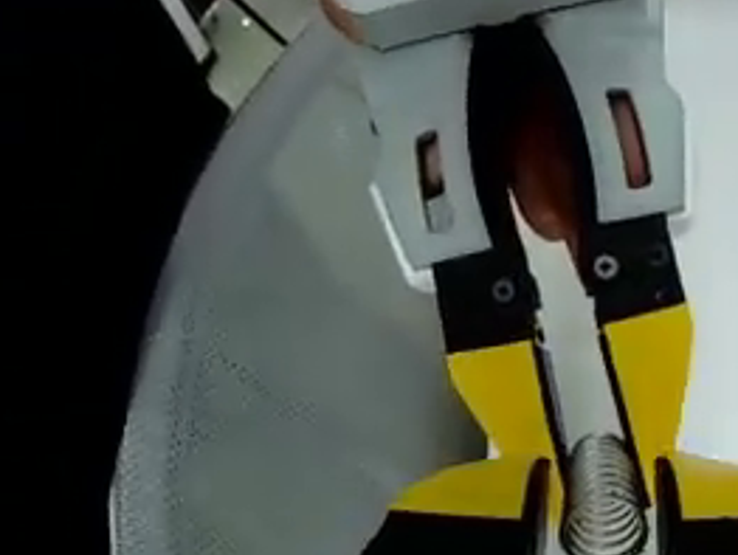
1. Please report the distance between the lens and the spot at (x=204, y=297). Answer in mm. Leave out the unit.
294
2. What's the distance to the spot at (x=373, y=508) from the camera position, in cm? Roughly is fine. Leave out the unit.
35
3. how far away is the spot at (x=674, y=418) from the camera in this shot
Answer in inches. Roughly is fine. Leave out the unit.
5
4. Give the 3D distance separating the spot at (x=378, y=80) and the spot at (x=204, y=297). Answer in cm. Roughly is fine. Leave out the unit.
18
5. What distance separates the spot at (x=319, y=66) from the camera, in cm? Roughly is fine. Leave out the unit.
36
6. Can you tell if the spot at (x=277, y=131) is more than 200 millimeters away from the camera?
Yes
